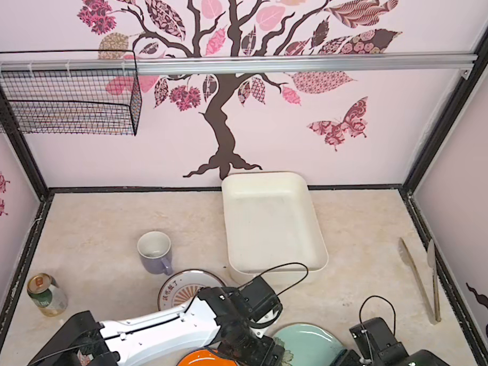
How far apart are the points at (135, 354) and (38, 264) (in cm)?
69.0
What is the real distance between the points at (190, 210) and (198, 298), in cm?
61.7
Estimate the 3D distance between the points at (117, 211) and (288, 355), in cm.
64.2
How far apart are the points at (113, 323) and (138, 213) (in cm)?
70.8
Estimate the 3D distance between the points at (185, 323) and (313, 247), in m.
0.626
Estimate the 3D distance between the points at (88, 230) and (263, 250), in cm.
51.8
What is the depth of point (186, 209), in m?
1.204
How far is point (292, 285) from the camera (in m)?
0.786
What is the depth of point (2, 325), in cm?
99.6
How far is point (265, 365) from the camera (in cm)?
72.0
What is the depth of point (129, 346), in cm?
47.6
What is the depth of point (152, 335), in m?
0.505
